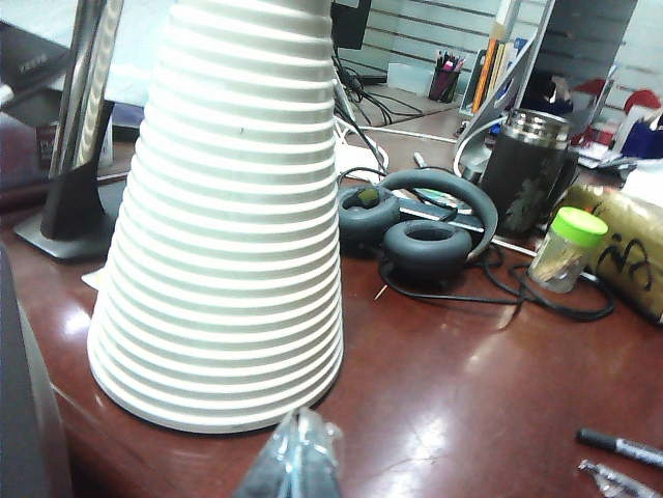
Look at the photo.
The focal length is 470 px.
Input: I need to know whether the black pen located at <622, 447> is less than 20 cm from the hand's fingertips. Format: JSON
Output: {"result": false}
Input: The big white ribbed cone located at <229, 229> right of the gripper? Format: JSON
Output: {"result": false}
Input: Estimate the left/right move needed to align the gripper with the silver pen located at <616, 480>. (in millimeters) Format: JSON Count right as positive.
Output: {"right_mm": 178}
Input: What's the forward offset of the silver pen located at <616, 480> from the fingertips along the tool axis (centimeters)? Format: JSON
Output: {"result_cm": 12.2}
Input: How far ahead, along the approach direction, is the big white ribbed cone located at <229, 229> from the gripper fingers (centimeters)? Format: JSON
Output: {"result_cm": 14.6}
